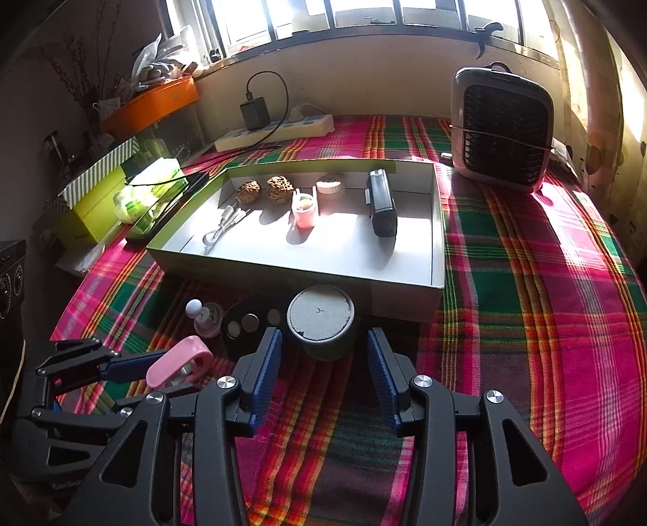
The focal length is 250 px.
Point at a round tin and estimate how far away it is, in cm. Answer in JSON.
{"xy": [322, 326], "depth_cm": 11.8}
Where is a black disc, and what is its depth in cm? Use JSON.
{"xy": [251, 324], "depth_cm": 13.3}
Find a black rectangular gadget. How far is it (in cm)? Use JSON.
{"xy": [382, 208], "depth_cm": 17.6}
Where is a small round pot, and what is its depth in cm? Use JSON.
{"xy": [330, 183], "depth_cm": 22.7}
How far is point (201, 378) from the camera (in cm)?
13.9
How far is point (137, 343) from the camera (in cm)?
16.6
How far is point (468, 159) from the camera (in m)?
0.211
